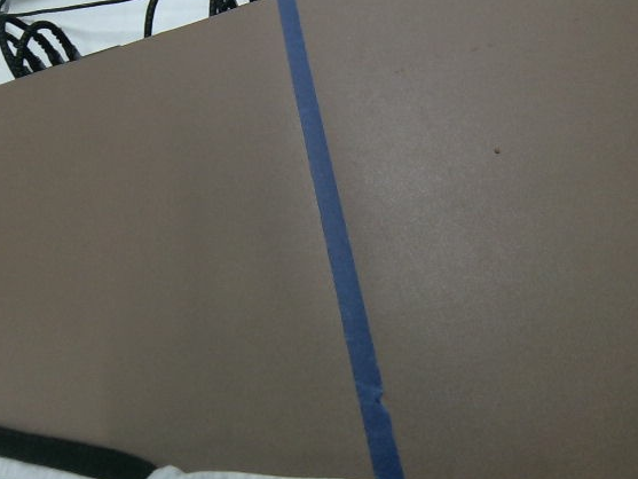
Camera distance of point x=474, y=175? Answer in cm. 23.3 cm.
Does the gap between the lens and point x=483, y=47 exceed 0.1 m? Yes.
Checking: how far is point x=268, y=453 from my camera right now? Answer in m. 0.199 m.
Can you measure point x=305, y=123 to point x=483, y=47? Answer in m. 0.094 m.
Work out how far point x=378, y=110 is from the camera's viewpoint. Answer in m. 0.257 m.
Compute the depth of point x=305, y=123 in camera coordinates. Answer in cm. 26.2 cm.
